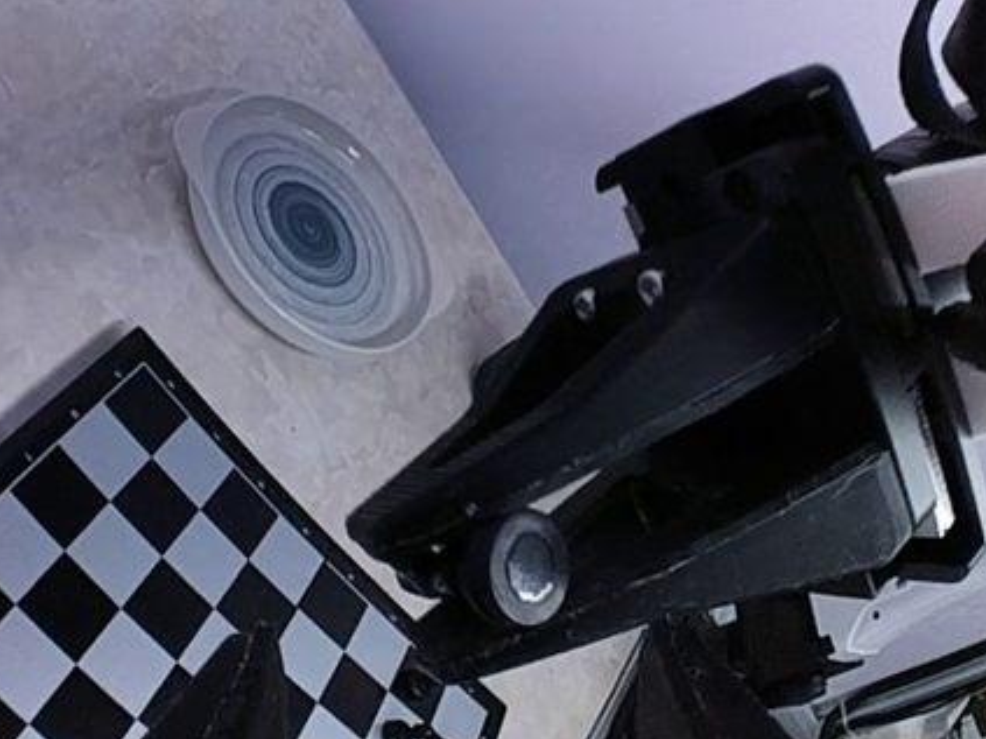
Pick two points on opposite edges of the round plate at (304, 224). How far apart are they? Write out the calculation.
Physical size ≈ 17.8 cm
Edges: (241, 96), (369, 353)
Size in pixels = sqrt((369 - 241)^2 + (353 - 96)^2) = 287 px
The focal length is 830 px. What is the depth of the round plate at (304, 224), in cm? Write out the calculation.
Depth = focal length * physical size / size in pixels = 830 * 17.8 / 287 = 51.5 cm
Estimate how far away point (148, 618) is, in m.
0.292
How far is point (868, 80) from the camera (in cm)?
60.3
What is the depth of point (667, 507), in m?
0.127
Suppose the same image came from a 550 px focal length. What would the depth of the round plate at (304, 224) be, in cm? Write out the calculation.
Depth = focal length * physical size / size in pixels = 550 * 17.8 / 287 = 34.1 cm
